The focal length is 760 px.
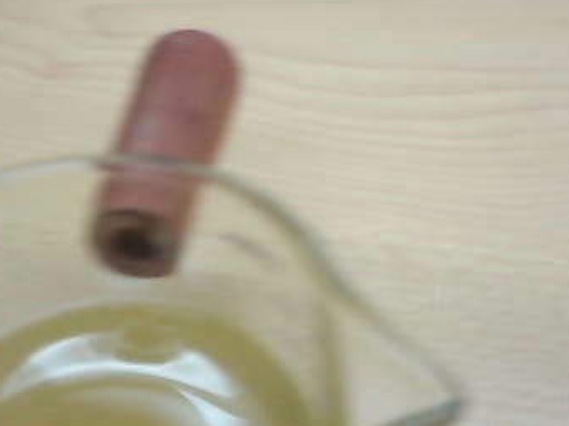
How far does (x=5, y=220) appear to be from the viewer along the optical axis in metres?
0.173

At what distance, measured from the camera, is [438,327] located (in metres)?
0.139

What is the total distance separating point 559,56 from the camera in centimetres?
20.6

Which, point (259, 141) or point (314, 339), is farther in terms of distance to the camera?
point (259, 141)

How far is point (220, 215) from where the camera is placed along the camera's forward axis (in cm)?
17.3

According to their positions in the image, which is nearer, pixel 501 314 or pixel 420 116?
pixel 501 314

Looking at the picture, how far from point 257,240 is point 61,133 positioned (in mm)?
60

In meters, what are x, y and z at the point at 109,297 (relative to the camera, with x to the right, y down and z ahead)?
(-0.038, 0.018, 0.164)

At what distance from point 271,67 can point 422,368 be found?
0.343 ft

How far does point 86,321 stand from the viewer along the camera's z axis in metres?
0.160

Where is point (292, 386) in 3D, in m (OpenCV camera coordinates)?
(0.002, 0.033, 0.145)

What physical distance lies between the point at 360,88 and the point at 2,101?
95 mm

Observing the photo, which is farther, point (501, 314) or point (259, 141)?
point (259, 141)

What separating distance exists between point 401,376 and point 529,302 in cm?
2.8

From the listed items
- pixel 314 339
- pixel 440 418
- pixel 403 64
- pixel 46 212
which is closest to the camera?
pixel 440 418

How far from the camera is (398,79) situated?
7.91 inches

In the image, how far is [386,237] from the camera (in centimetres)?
15.7

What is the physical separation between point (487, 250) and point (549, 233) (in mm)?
14

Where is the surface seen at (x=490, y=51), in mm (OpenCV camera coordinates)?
(55, -44, 209)

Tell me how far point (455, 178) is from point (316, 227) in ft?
0.112

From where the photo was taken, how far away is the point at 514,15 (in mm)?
223

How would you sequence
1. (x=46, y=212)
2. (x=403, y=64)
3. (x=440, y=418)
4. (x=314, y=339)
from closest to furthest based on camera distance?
(x=440, y=418) → (x=314, y=339) → (x=46, y=212) → (x=403, y=64)

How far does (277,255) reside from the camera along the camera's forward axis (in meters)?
0.167
